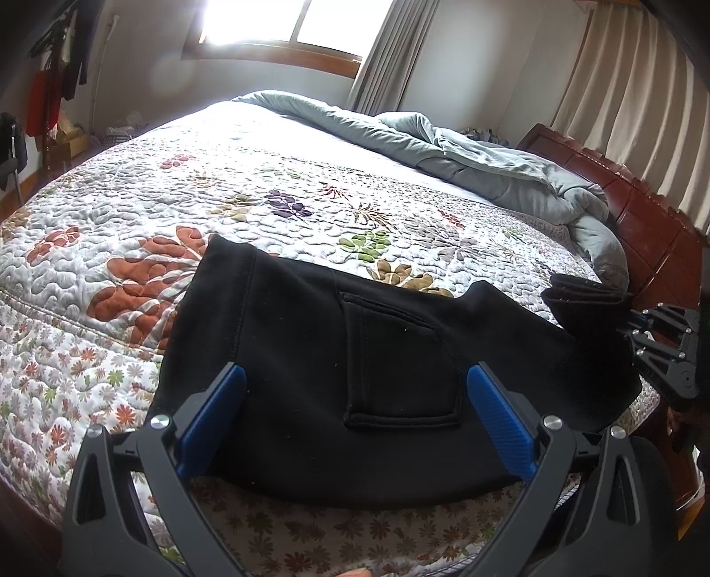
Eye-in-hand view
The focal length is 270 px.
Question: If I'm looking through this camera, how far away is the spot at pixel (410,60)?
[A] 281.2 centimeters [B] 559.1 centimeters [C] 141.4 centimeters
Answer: [C]

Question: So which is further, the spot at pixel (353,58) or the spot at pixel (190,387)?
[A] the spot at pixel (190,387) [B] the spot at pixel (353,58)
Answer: [B]

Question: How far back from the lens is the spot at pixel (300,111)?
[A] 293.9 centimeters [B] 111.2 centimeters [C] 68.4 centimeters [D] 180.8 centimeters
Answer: [B]

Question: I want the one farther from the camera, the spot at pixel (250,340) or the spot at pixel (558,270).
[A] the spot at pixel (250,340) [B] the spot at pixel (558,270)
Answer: [B]

